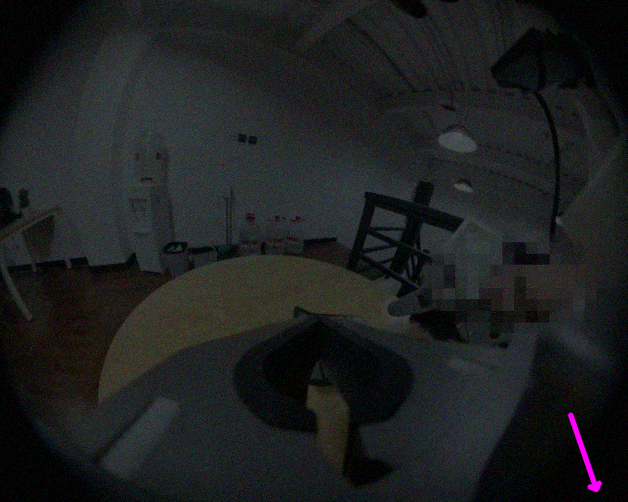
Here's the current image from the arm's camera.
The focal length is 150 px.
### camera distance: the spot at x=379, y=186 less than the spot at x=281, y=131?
nope

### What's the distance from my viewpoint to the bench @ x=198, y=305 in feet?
0.7

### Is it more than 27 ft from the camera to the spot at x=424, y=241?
nope

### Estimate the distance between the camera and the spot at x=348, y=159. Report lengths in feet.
7.0

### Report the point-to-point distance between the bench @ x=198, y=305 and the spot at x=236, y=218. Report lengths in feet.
5.3

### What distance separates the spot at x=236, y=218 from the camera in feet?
5.3

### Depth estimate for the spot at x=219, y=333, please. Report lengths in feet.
0.6

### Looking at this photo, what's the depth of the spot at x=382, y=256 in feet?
9.4

